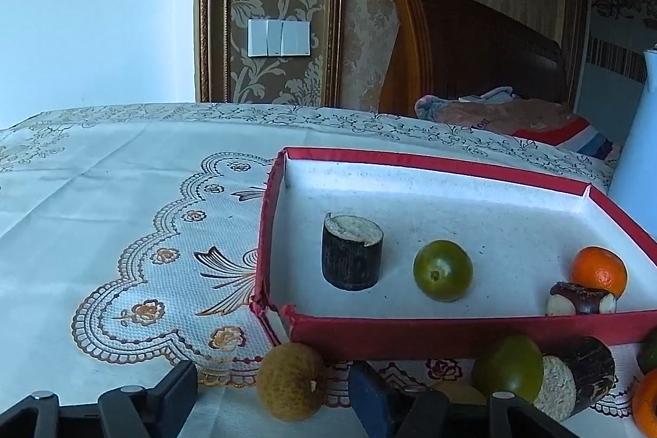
1. What's the distance to the small brown round fruit at pixel [291, 376] from the camera position? Answer in a sentence.
The distance between the lens and the small brown round fruit at pixel [291, 376] is 147 mm.
2. Any idea how far the small brown round fruit at pixel [291, 376] is from the green fruit at pixel [441, 266]? Reply in plain English.
Straight-line distance, the small brown round fruit at pixel [291, 376] to the green fruit at pixel [441, 266]: 108 mm.
3. To grasp the small brown round fruit at pixel [291, 376], what opening width is needed? Answer in a sentence.
The real width of the small brown round fruit at pixel [291, 376] is roughly 26 mm.
4. Estimate the camera's range to the green fruit at pixel [441, 266]. Answer in a sentence.
The camera sees the green fruit at pixel [441, 266] at a depth of 203 mm.
